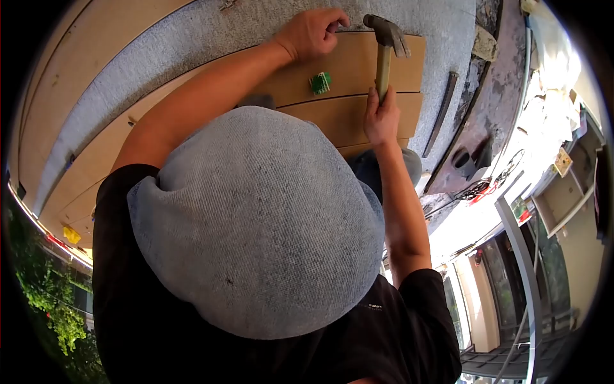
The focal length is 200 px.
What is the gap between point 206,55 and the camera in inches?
11.33

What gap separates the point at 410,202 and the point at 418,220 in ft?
0.134

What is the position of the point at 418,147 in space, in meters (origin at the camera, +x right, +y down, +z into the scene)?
(0.370, -0.160, 0.588)

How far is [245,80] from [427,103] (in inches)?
19.29

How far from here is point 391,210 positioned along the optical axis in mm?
377

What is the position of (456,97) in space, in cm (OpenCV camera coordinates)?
(44.6, -29.3, 42.4)

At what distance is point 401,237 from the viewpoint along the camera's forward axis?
0.360 m

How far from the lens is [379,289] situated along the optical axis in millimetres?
232

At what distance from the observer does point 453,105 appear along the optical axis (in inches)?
17.64

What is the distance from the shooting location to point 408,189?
1.194 ft

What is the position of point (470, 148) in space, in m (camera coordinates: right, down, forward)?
(0.781, -0.220, 0.702)

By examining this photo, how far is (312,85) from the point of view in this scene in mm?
359

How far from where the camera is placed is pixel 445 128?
0.525m

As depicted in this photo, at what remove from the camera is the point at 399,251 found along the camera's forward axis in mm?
362
